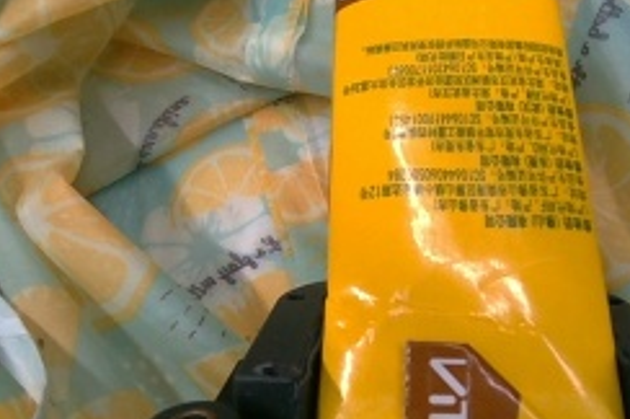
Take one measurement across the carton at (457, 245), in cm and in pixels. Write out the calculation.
Physical size ≈ 3.3 cm
Edge pixels: (329, 245), (597, 245)
Apparent size = 597 - 329 = 268 px
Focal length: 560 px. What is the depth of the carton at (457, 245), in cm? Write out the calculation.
Distance from the camera = focal length * physical size / apparent size = 560 * 3.3 / 268 = 6.9 cm
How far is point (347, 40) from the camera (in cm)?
8.1
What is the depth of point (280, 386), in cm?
6.7
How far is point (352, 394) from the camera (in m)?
0.062
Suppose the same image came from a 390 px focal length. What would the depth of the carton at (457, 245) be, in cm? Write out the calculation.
Distance from the camera = focal length * physical size / apparent size = 390 * 3.3 / 268 = 4.8 cm
